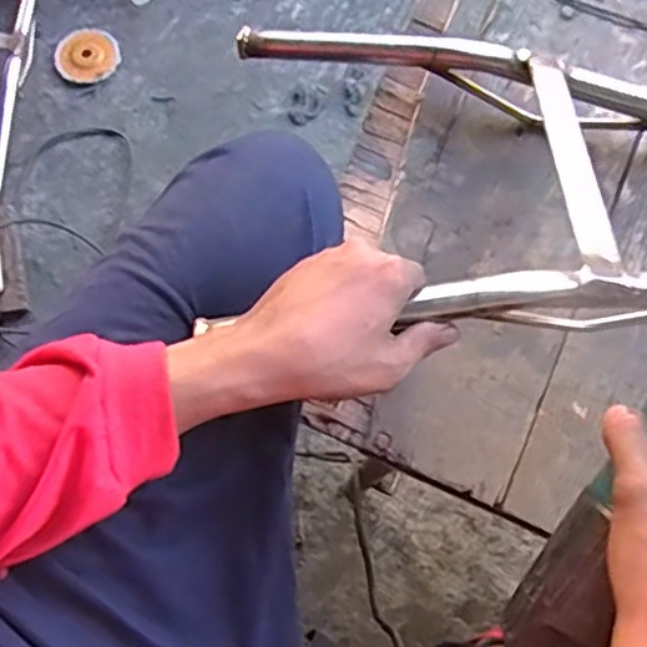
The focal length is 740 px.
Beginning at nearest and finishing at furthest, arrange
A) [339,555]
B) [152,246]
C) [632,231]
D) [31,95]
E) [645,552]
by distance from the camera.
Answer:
1. [645,552]
2. [152,246]
3. [632,231]
4. [339,555]
5. [31,95]

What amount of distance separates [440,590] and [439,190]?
1.646ft

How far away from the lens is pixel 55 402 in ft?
1.129

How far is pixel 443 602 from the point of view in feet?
2.807

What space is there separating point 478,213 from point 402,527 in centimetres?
44.6

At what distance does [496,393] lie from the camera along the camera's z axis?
1.730 ft

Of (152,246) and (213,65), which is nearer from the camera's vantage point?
(152,246)

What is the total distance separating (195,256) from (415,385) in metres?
0.198

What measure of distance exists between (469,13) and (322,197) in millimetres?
263

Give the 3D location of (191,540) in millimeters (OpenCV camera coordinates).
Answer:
(-76, 124, 417)

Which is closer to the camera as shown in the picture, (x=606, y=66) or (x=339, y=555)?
(x=606, y=66)

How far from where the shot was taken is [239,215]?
0.438 meters

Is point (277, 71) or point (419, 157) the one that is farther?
point (277, 71)

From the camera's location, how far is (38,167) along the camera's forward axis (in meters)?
1.012

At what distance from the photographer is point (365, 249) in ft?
1.264

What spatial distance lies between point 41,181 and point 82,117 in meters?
0.112

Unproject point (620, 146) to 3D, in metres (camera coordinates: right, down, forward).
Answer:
(0.233, -0.140, 0.593)

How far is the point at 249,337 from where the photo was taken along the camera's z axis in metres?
0.370

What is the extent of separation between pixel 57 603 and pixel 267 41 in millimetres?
429

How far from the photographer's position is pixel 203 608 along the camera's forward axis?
1.369 ft

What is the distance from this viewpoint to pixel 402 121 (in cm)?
60.0

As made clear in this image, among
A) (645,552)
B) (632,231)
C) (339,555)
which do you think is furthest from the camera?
(339,555)

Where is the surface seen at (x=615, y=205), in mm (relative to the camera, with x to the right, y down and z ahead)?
(225, -91, 580)
